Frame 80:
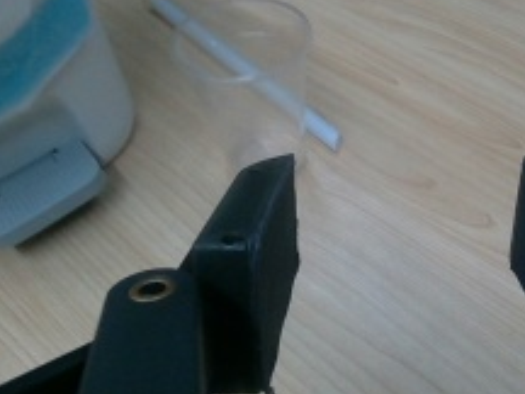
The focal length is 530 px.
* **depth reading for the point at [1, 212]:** 30.2 centimetres.
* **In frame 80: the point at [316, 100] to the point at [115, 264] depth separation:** 5.8 centimetres.
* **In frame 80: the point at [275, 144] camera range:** 30.7 centimetres.
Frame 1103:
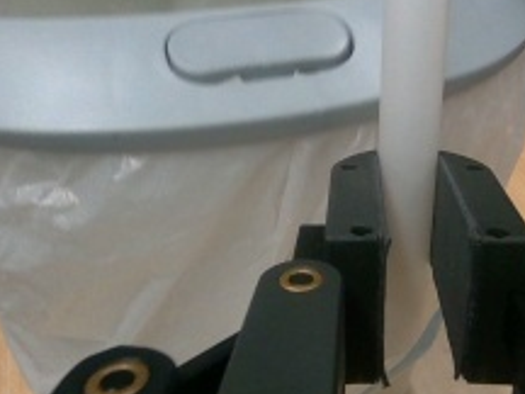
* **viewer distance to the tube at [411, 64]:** 8.7 centimetres.
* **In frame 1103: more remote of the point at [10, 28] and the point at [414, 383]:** The point at [414, 383].
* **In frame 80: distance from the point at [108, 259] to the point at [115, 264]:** 0.5 centimetres.
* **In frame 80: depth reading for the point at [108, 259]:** 30.8 centimetres.
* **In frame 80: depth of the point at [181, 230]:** 31.2 centimetres.
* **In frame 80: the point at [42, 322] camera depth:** 29.0 centimetres.
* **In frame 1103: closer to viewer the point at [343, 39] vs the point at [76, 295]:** The point at [343, 39].
